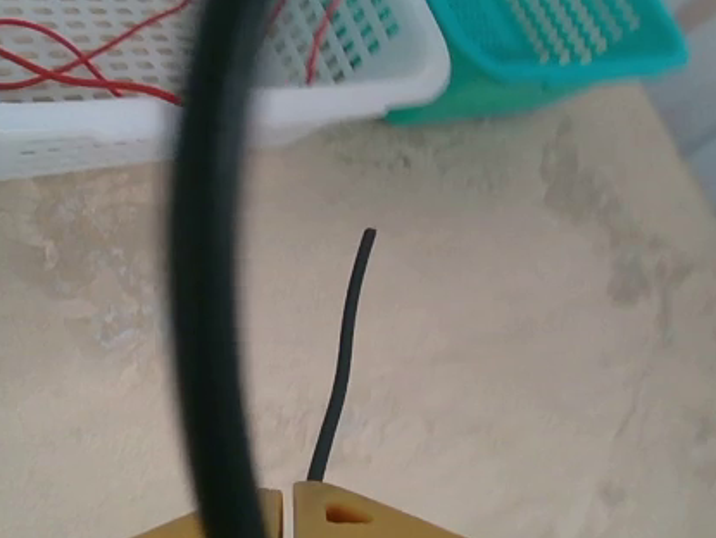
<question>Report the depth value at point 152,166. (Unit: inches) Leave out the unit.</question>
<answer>14</answer>
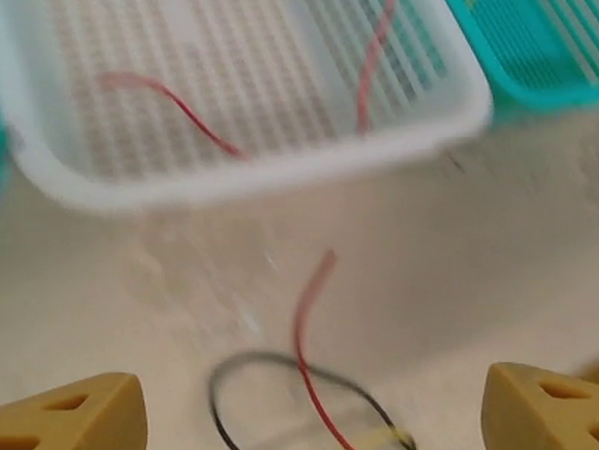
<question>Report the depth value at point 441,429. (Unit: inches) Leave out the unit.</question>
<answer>14</answer>
